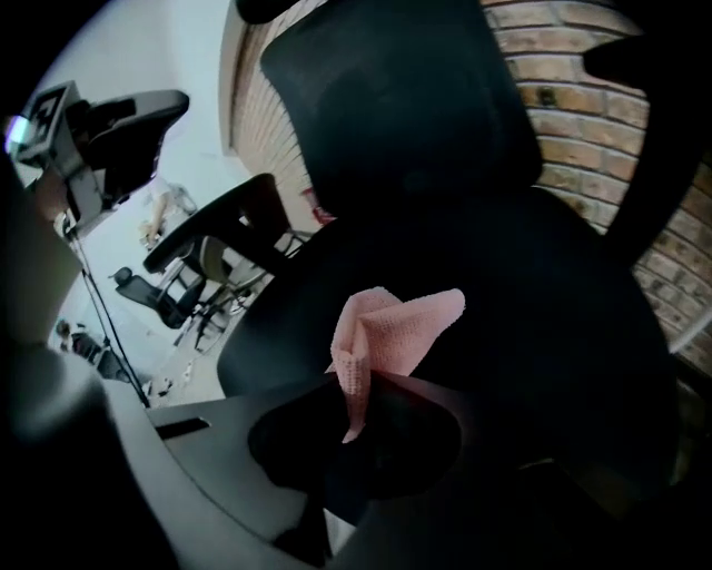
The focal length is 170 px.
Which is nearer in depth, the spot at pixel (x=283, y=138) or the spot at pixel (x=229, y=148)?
The spot at pixel (x=283, y=138).
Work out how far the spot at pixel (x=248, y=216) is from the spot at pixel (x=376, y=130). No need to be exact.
20 inches.
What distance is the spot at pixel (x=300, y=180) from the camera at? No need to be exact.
42 inches.
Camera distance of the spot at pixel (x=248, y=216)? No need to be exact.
20 inches.
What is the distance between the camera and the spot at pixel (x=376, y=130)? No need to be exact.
10 inches.
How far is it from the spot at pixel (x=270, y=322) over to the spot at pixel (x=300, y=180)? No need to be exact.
47 inches.
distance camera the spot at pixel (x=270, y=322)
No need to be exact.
9 inches.
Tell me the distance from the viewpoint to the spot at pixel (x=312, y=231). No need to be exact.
65 inches.
